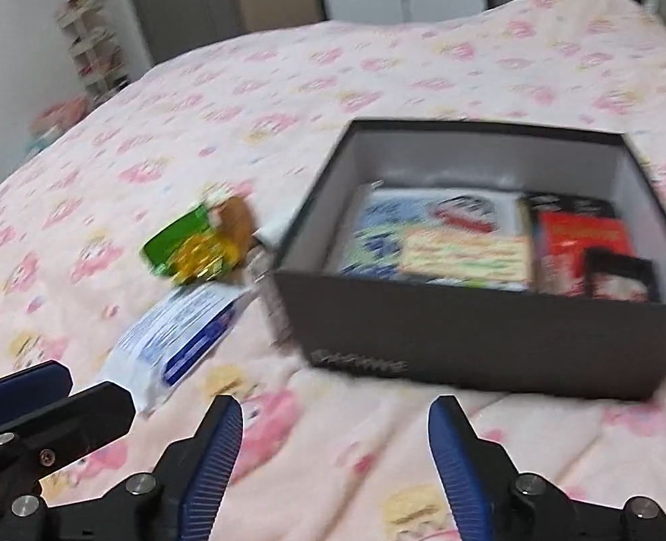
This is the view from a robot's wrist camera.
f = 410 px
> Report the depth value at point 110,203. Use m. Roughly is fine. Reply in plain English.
It's about 0.59 metres away.
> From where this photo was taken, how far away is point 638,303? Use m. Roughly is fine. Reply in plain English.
Looks like 0.19 metres.
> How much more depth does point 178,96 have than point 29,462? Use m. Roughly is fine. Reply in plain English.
Around 0.88 metres deeper.
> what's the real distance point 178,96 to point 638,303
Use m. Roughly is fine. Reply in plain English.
~1.06 metres
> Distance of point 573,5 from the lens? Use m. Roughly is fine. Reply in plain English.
Depth: 0.81 metres.
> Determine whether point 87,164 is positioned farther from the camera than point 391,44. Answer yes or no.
No
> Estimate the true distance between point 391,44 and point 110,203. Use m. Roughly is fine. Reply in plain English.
My estimate is 0.75 metres.
